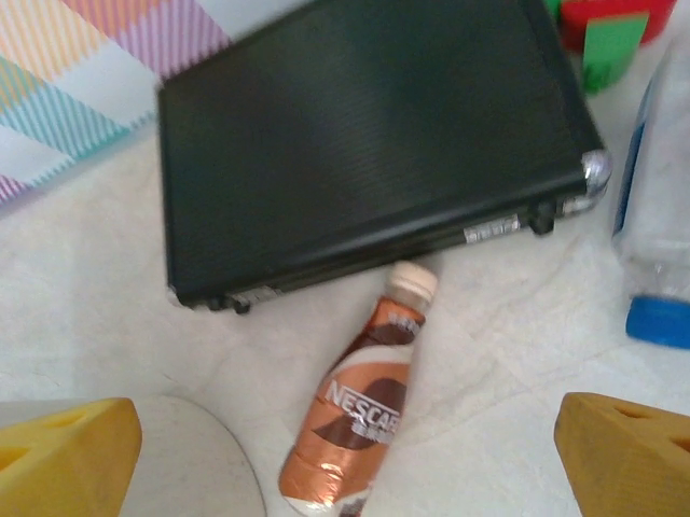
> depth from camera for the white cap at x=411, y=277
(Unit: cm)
Around 27.6 cm
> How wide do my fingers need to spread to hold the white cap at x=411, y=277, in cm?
Around 1.9 cm
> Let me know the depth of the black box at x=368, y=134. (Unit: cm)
Around 26.8 cm
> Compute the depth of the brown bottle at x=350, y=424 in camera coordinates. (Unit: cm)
Around 24.3 cm
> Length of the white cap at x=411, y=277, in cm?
Around 3.1 cm
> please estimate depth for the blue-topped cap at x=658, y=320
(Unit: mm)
Around 213 mm
